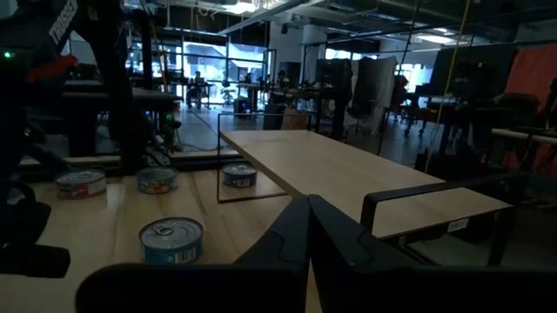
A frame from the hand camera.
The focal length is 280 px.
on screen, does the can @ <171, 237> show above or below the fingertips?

In the shot, the can @ <171, 237> is below the fingertips.

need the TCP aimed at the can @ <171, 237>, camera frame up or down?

Needs to go down.

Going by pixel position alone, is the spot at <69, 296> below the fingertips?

Yes.

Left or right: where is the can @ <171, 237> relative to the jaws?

Looks like left.

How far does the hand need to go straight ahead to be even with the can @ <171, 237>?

Roughly 22.3 centimetres ahead of the tips.

